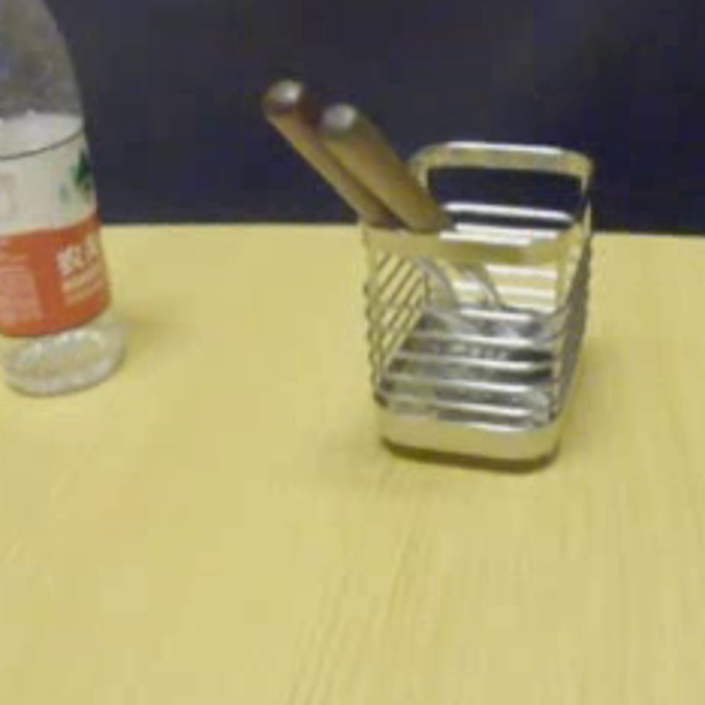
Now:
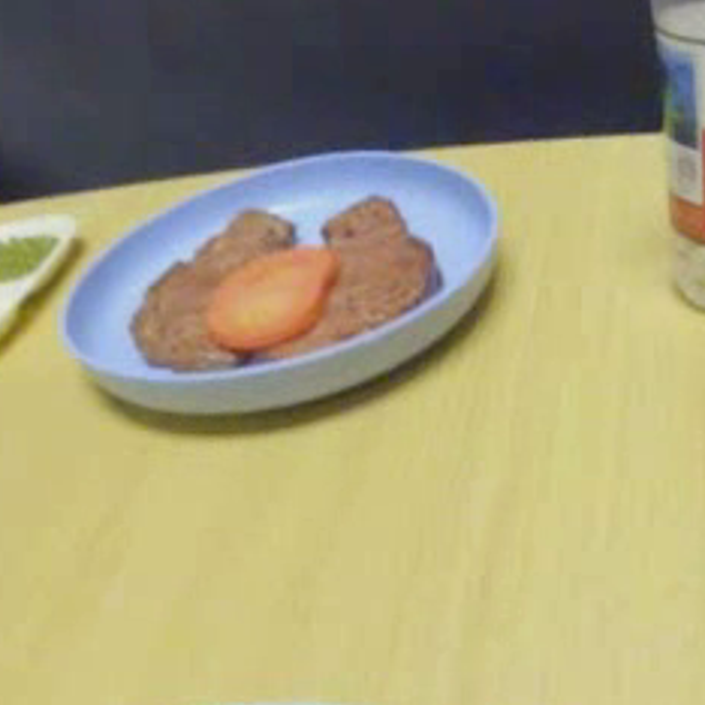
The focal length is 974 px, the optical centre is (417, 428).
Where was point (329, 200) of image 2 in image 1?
out of view
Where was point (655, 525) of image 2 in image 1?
out of view
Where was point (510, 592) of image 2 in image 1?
out of view
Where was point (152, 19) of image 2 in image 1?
out of view
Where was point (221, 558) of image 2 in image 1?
out of view
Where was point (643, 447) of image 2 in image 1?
out of view
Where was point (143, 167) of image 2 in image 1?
out of view
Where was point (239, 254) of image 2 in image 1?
out of view
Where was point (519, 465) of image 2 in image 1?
out of view
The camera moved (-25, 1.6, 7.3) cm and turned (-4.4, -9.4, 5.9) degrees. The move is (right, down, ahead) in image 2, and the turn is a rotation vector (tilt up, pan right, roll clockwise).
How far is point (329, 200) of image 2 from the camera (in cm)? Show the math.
In image 1: out of view, so can't triangulate
Depth ≈ 51.0 cm
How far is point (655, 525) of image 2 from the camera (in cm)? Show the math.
In image 1: out of view, so can't triangulate
Depth ≈ 30.1 cm
